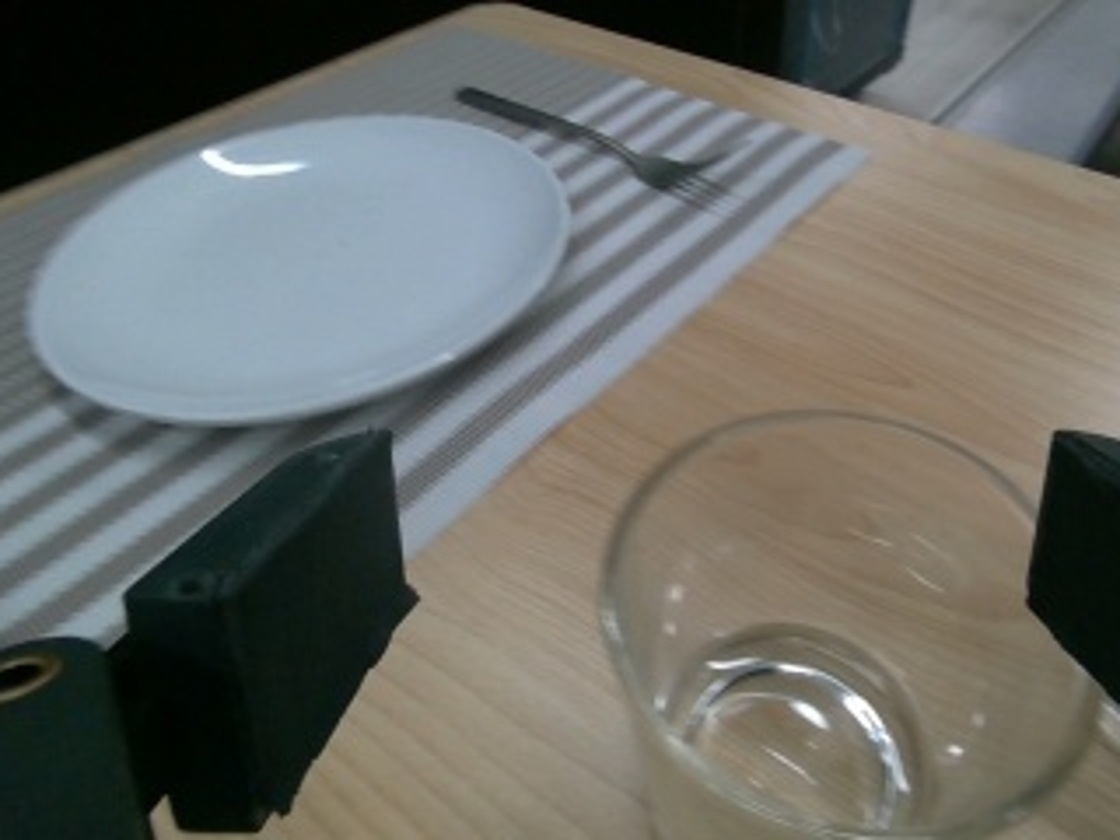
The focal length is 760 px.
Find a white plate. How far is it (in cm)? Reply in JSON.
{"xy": [327, 253], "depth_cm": 31.4}
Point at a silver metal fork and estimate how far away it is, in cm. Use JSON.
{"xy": [673, 176], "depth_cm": 35.7}
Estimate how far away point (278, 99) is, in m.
0.427
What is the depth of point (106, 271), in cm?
29.7
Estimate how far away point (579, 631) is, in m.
0.203
